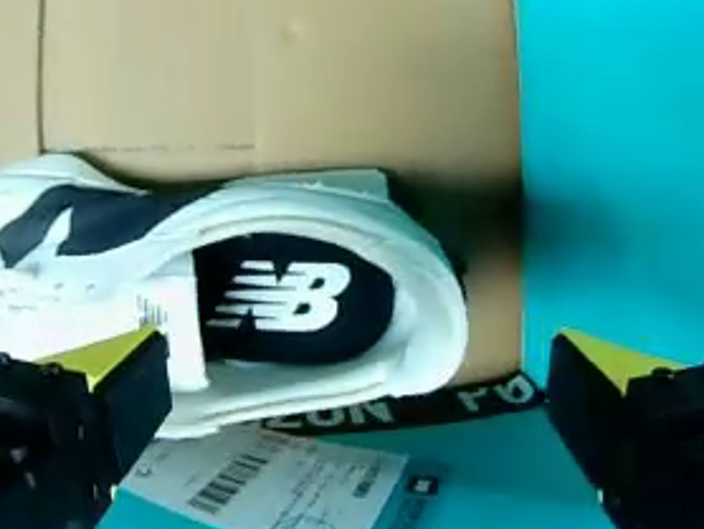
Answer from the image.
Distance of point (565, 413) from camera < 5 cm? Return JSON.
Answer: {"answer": false}
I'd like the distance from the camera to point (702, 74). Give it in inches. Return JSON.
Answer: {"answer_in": 5.2}
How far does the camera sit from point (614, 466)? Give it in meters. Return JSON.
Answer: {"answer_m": 0.081}
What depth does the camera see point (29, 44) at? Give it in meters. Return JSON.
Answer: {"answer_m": 0.223}
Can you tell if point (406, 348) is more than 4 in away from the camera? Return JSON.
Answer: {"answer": true}
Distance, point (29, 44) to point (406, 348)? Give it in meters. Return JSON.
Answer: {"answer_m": 0.233}
